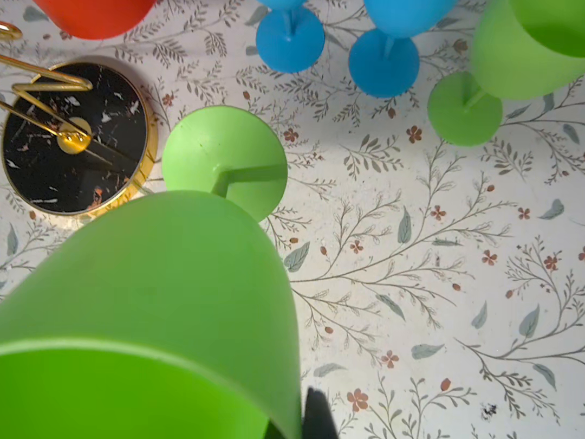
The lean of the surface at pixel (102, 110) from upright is 89°.
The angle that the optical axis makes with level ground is 82°.
